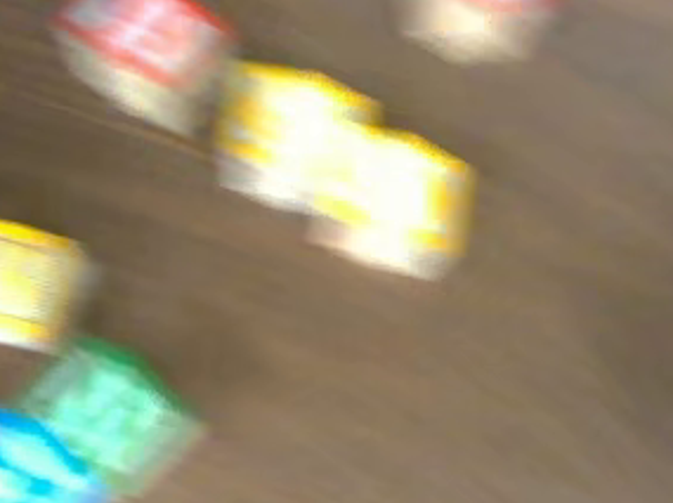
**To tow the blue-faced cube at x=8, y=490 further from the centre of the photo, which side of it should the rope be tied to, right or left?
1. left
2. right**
1. left

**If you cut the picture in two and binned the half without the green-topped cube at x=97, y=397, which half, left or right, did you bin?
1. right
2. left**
1. right

